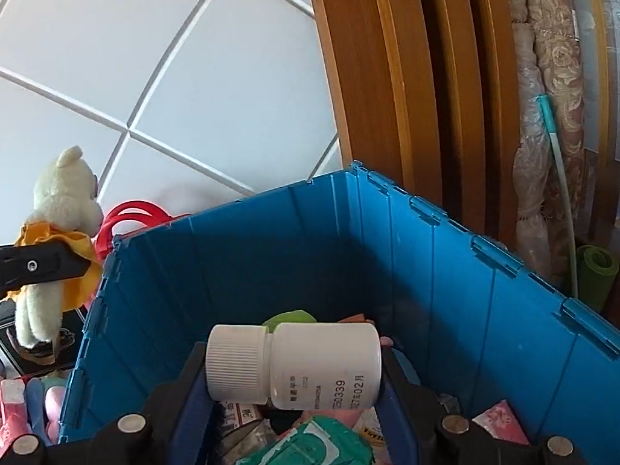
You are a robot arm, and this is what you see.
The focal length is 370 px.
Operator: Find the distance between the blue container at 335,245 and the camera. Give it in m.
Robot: about 0.638 m
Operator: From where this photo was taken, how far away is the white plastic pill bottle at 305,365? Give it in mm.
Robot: about 103 mm
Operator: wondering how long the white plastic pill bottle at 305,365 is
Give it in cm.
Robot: about 5.1 cm
